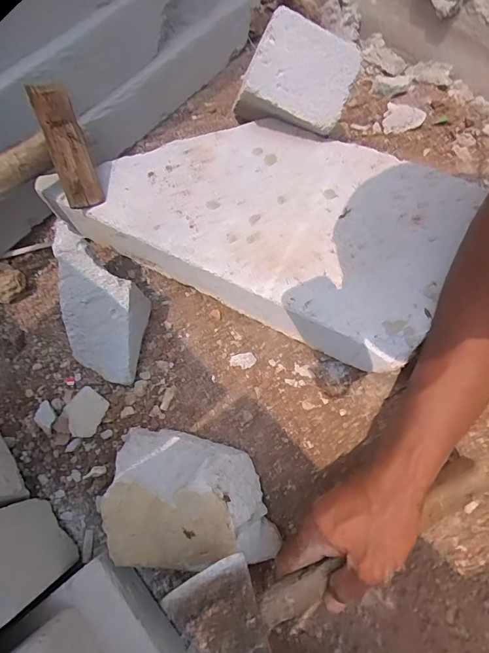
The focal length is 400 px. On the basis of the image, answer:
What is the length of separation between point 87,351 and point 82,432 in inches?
3.33

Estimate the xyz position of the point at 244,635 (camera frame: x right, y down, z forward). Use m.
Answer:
(0.000, 0.222, 0.285)

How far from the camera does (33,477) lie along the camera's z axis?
0.406 meters

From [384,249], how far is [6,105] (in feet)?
1.187

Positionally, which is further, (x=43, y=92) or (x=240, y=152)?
(x=240, y=152)

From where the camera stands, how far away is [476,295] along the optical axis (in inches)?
11.95

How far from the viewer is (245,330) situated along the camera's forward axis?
46.6 cm

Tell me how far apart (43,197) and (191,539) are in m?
0.371

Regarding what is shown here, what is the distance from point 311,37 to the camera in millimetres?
354

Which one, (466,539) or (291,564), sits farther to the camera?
(466,539)

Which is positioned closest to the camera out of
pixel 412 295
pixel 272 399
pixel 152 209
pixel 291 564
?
pixel 291 564

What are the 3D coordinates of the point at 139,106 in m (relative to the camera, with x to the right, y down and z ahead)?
(-0.125, -0.261, 0.471)

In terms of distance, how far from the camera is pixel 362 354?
0.365 m

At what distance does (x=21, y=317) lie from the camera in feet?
1.512

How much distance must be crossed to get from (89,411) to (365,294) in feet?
0.971

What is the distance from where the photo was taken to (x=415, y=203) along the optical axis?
0.374 m

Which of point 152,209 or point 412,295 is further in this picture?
point 152,209

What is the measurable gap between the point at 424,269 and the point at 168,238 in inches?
9.41

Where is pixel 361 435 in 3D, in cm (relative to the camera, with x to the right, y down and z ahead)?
(12.9, 12.0, 43.5)

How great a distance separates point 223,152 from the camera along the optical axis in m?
0.414

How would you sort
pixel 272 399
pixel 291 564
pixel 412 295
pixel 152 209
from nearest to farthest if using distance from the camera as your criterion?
pixel 291 564 → pixel 412 295 → pixel 152 209 → pixel 272 399

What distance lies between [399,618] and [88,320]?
0.426 metres

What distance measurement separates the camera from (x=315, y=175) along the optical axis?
39.5 centimetres
